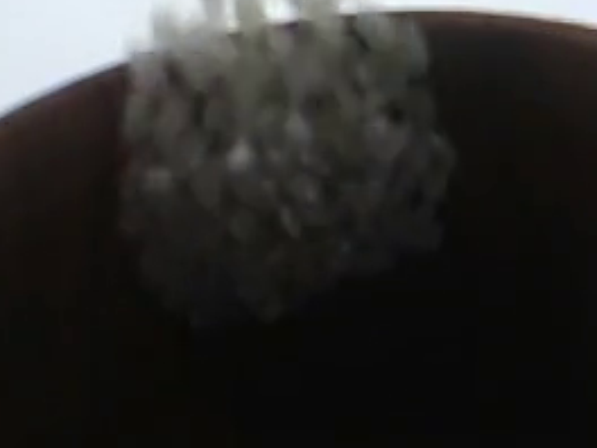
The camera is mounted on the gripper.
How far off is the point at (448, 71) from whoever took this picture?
0.106 metres
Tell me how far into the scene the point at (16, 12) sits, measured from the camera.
0.244 metres
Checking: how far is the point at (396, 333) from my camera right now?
0.114 metres
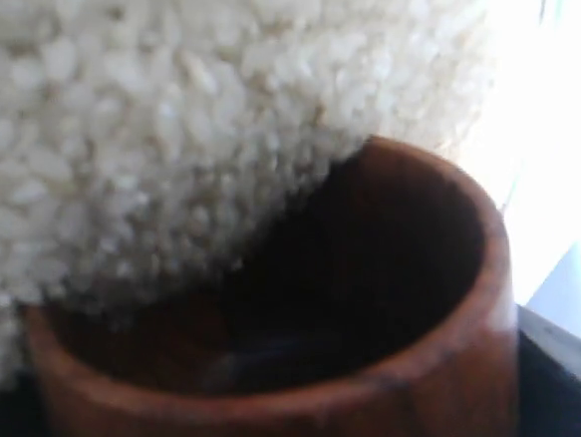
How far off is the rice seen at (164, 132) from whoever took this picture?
0.065 metres
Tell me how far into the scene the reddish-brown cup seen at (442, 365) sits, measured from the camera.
0.058 metres
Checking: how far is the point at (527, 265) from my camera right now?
0.303 metres
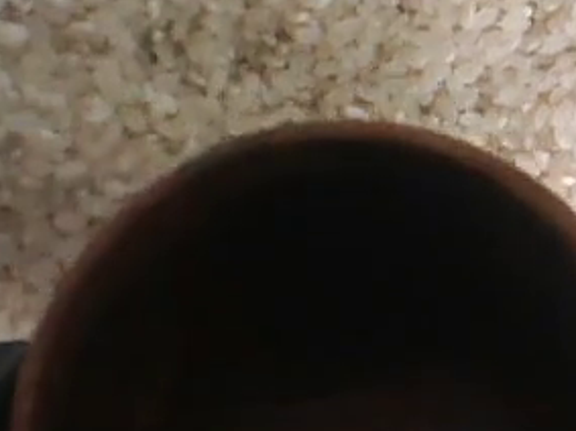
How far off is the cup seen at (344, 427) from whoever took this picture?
0.150 metres
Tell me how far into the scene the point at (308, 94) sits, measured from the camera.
0.163 metres
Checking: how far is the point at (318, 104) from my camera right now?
0.164 metres
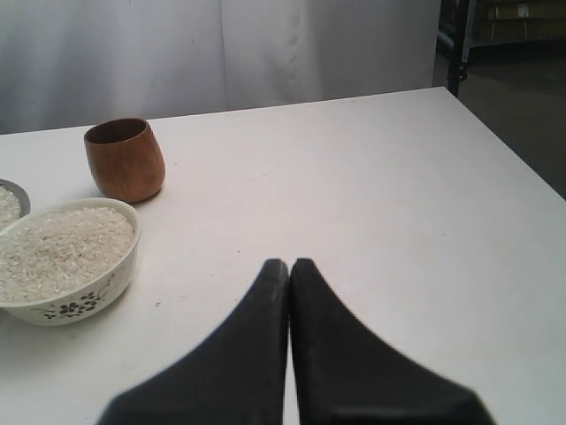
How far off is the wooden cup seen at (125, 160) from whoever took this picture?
0.432 metres
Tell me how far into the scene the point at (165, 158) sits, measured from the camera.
0.556 metres
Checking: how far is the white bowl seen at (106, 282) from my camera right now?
0.313 metres
